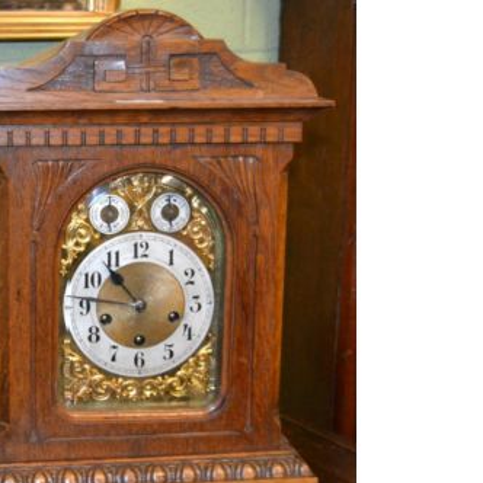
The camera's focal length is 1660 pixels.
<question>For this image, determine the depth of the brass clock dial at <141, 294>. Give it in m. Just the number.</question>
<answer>1.45</answer>
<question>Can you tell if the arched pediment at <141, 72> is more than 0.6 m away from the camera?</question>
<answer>Yes</answer>
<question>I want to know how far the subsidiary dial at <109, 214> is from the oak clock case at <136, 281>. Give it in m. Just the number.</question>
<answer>0.06</answer>
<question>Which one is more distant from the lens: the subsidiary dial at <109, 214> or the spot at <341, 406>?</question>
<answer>spot at <341, 406></answer>
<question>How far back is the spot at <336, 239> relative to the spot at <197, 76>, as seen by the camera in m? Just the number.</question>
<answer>0.42</answer>
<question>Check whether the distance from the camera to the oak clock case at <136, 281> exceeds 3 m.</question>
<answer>No</answer>
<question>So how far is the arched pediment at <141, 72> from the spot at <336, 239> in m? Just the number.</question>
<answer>0.50</answer>
